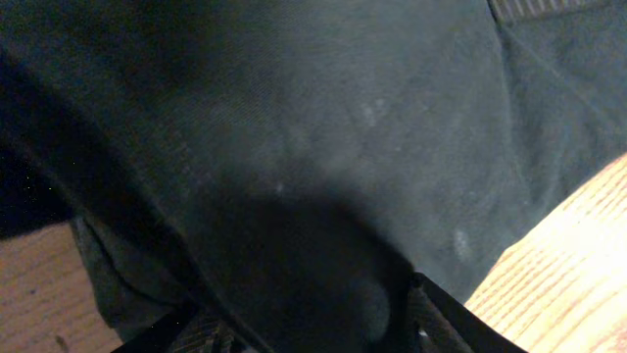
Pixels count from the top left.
The range from the camera to point (187, 324) is 6cm.
Seen from the camera, point (25, 284) lies at a depth of 10cm.
The depth of point (462, 115) is 15cm.
Measured from the camera, point (570, 277) is 17cm away.
Of point (449, 182) and point (229, 59), the lower depth value goes to point (229, 59).
In this image, the depth of point (40, 333) is roughly 10cm.
The segment joining point (40, 333) and point (462, 115) has a length of 18cm.
